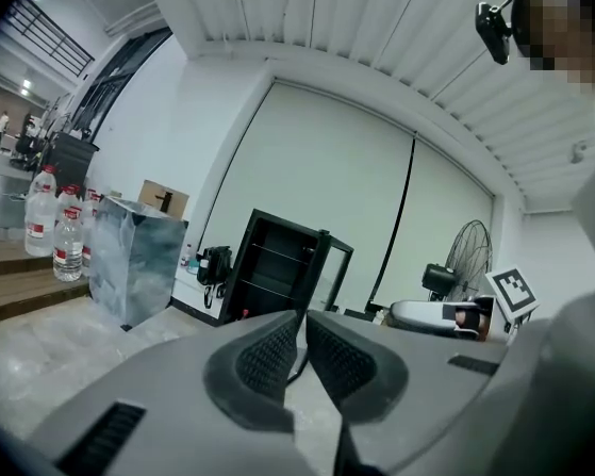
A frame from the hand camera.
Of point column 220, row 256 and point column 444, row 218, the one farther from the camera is point column 444, row 218.
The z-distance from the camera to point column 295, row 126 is 142 centimetres.
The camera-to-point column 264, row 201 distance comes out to 142 centimetres.
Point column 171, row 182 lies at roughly 119 centimetres from the camera.
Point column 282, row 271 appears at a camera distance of 104 centimetres.
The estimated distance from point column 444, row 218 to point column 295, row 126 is 196 centimetres.
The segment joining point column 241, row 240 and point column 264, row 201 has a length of 41 centimetres.
